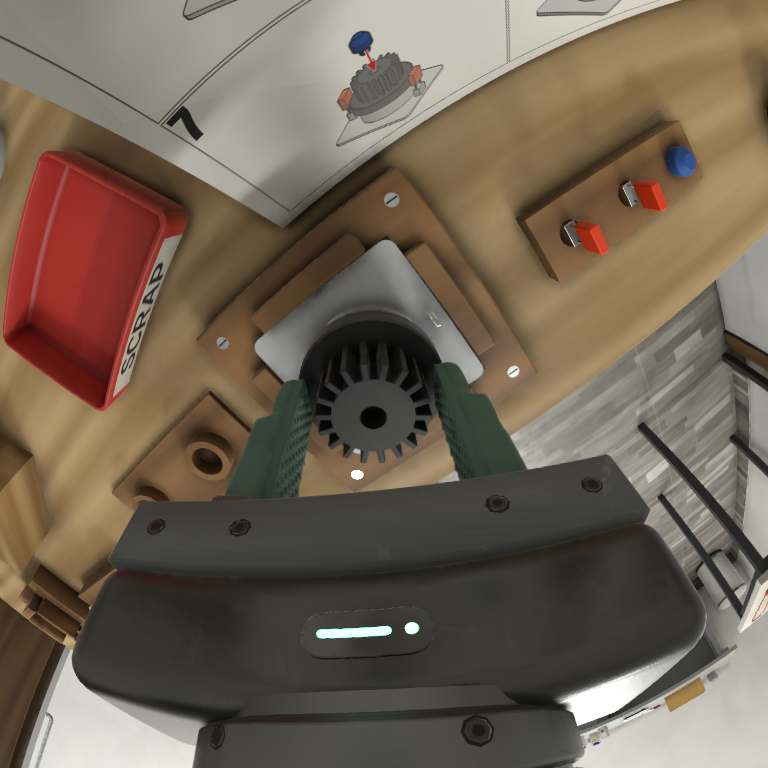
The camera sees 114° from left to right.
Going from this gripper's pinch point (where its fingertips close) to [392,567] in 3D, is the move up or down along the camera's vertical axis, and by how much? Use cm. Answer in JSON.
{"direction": "down", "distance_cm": 2.8}

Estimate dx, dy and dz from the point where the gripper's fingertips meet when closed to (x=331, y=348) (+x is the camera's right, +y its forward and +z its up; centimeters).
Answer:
(-1.6, -0.7, 1.8)

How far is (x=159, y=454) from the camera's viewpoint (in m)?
0.24

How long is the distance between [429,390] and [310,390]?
2.03 inches

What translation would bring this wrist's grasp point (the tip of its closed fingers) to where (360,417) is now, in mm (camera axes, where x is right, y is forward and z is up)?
(-4, -15, -10)

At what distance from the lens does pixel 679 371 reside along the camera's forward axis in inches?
43.81

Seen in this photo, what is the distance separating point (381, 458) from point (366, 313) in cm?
6.0

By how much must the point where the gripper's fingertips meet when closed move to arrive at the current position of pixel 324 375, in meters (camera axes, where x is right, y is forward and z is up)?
(-0.019, -0.007, 0.007)

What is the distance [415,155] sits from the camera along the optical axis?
169 mm

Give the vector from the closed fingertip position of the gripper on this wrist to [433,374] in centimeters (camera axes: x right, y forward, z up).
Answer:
(2.6, 0.0, 0.7)

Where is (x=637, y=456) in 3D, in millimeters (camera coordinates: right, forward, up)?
(999, 1277, -286)

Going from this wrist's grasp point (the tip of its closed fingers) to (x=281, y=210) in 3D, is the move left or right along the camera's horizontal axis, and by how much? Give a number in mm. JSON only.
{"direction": "left", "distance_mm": 43}

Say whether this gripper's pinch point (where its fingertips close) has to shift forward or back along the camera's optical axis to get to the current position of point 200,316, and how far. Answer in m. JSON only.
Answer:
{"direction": "forward", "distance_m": 0.037}

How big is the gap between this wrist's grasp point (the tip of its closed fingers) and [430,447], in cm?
10.0

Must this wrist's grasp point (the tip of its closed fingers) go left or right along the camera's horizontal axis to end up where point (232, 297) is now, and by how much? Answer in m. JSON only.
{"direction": "left", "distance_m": 0.078}

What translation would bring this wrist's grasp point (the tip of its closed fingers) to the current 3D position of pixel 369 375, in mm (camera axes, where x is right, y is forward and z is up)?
(0, -25, 6)

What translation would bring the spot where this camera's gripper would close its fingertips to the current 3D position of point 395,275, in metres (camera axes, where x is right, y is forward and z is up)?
(0.011, 0.013, 0.054)

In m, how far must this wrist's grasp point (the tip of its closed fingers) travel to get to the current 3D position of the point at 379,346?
0.02

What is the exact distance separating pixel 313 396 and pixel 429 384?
5.1cm

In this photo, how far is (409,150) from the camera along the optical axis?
0.550ft
